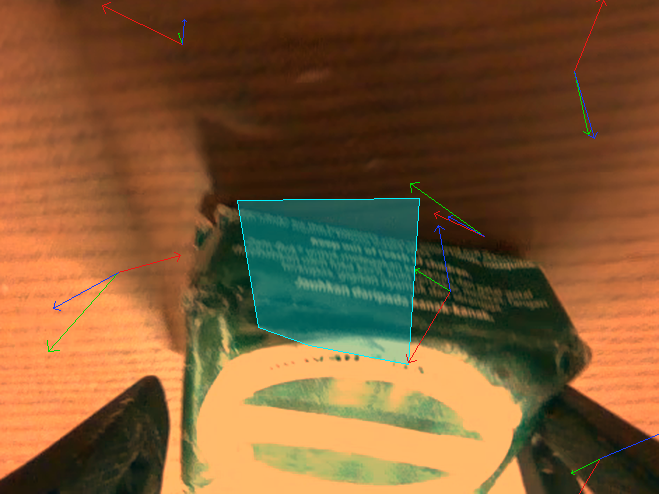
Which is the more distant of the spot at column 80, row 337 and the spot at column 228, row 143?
The spot at column 80, row 337.
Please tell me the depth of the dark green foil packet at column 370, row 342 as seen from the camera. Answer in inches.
2.5 in.
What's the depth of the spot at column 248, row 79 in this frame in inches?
2.8 in.
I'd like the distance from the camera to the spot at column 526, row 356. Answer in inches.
2.6 in.
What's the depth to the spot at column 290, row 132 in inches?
3.0 in.
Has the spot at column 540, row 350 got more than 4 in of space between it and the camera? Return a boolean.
False
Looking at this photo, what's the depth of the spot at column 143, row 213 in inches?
3.3 in.
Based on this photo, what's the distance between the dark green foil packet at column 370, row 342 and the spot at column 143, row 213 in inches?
2.0 in.
